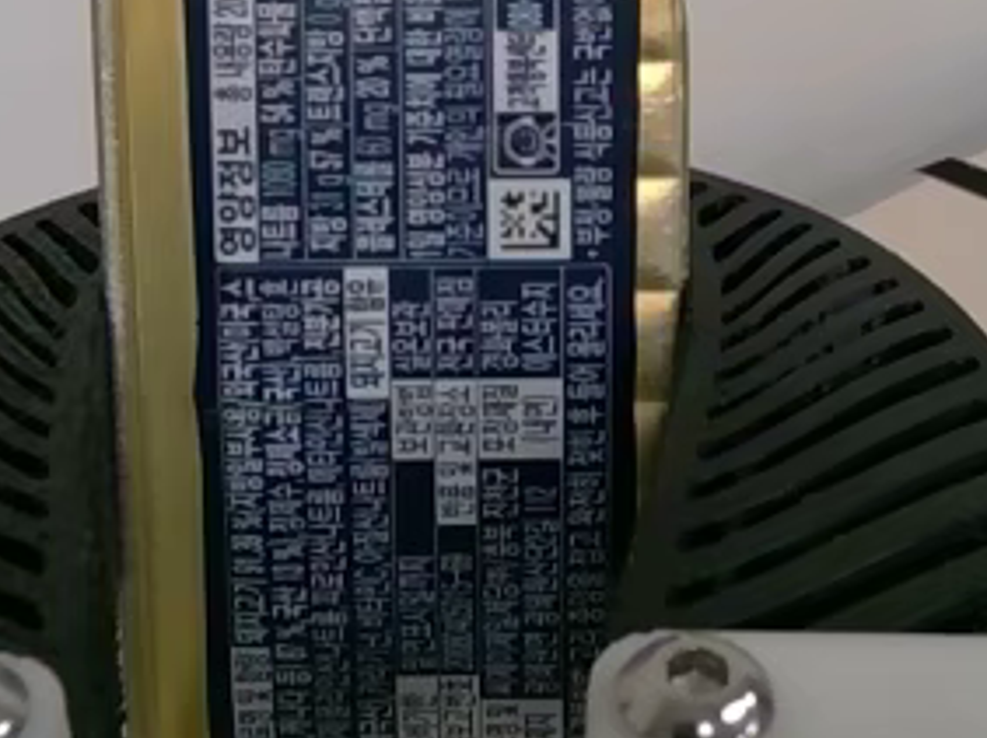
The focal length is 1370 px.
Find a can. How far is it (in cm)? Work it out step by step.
Pixel: (393, 40)
Edge pixels: (109, 307), (680, 290)
Span in the image = √((680 − 109)² + (307 − 290)²) = 571 px
Physical span ≈ 4.5 cm
Distance = focal length × physical span ÷ span in the image = 1370 × 4.5 ÷ 571 = 10.8 cm
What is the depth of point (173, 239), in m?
0.10
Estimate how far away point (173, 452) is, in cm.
10.7
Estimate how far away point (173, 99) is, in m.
0.10
